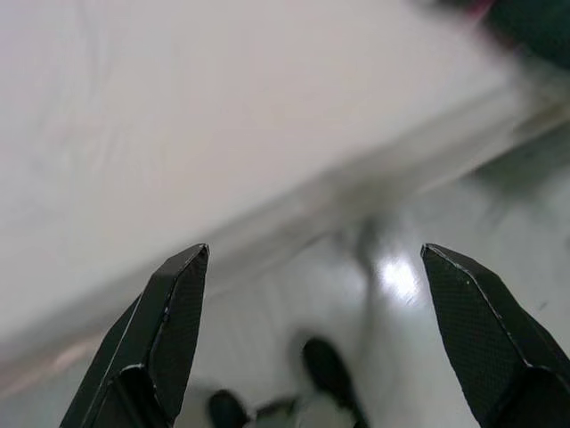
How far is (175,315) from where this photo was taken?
3.15 inches

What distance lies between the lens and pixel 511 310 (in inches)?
2.94

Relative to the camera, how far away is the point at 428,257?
11.7 centimetres

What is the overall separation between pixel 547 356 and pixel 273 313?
2.102 ft

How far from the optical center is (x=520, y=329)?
0.230ft

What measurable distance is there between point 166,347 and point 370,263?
633mm

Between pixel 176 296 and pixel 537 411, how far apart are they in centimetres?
7.7

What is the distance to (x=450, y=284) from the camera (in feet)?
0.310

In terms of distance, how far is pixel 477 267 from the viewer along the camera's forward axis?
9.3 cm

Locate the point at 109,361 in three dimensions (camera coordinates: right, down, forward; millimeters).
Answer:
(-33, 29, 67)

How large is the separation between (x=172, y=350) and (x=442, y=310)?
0.238ft

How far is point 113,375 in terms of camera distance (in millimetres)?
64

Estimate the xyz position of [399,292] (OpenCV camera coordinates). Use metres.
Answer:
(0.214, 0.156, 0.675)

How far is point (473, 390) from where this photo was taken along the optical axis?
0.085 m

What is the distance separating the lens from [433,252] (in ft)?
0.372

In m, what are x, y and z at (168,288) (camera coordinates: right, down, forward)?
(-0.026, 0.018, 0.081)

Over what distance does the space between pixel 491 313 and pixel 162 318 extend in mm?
68
